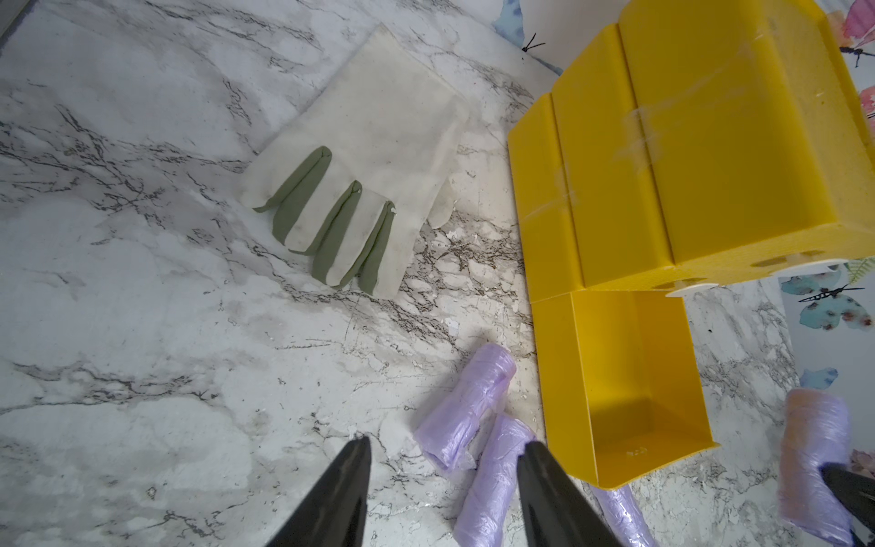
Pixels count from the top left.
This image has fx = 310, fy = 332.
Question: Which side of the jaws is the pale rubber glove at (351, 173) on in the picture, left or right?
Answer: left

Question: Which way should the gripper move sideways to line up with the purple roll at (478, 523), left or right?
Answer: right

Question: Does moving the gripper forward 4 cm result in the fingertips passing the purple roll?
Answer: no

